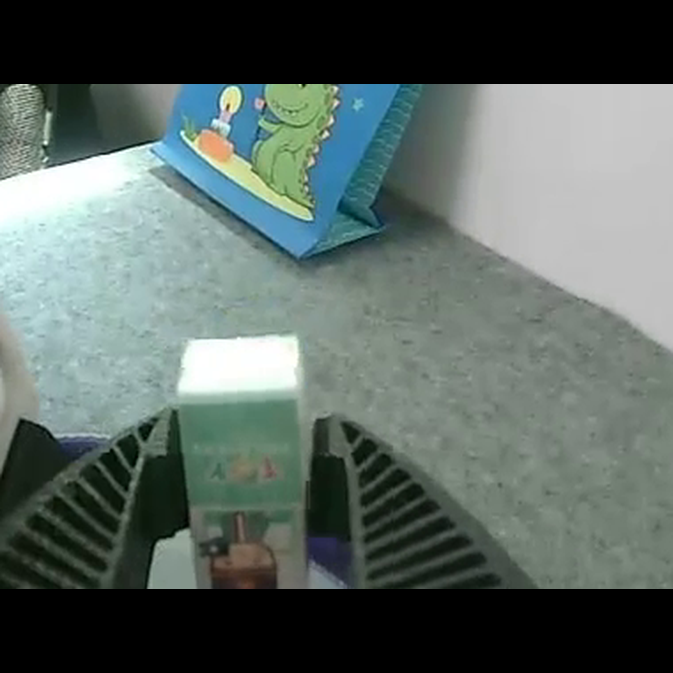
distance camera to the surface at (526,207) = 542 mm
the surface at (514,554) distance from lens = 377 mm
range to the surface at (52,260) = 517 mm
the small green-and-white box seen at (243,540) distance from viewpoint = 124 mm
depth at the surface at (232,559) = 125 mm
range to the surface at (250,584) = 128 mm
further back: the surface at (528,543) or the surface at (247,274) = The surface at (247,274)
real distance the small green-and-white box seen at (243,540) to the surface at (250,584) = 9 mm
